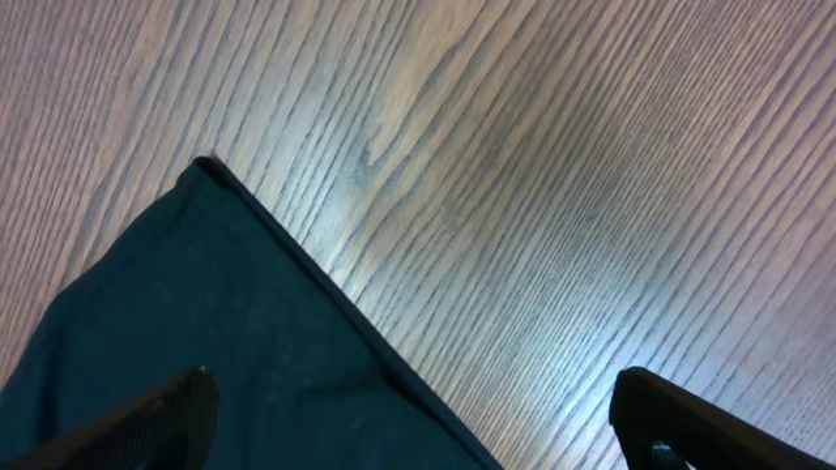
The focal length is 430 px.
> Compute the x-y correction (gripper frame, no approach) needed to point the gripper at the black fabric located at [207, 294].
left by 11.5cm; down by 5.6cm
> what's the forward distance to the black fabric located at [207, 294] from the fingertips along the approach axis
12.4cm
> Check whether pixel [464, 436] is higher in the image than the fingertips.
no
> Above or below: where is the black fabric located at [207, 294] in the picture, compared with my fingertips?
above
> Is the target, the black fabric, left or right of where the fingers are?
left
